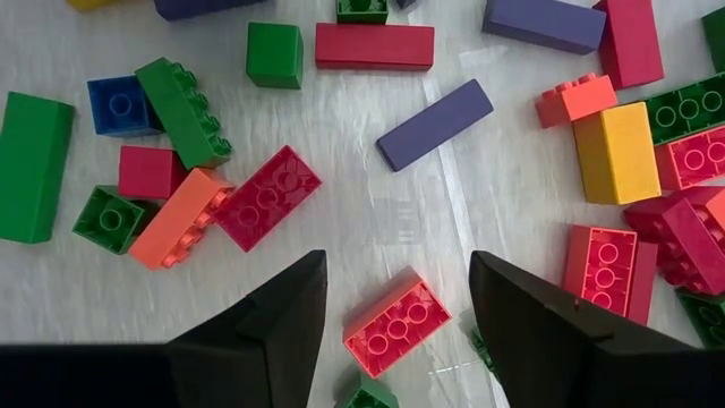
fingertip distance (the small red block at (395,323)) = 13.8 centimetres
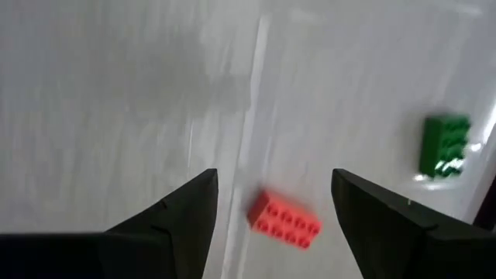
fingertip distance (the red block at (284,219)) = 13.0 centimetres
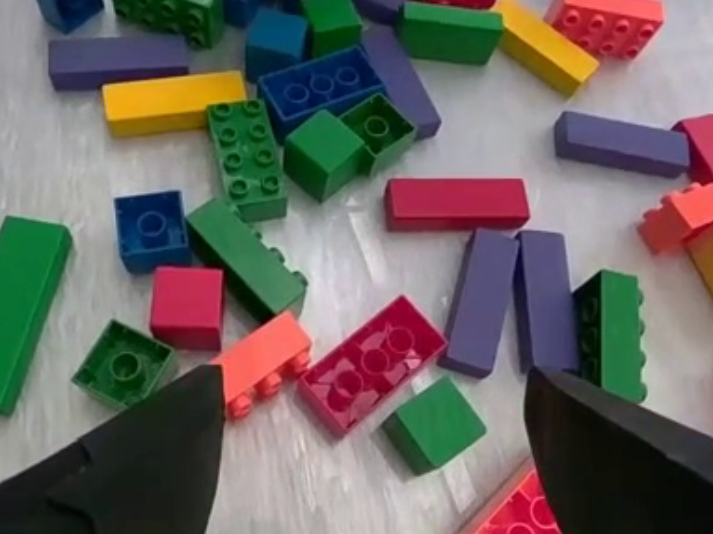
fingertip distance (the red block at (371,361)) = 17.0 centimetres
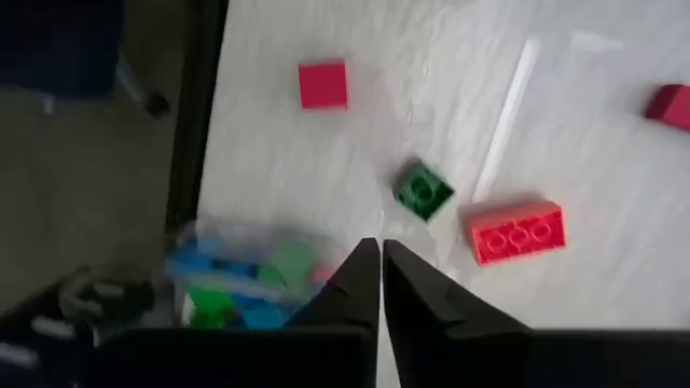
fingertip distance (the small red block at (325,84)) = 15.3 centimetres
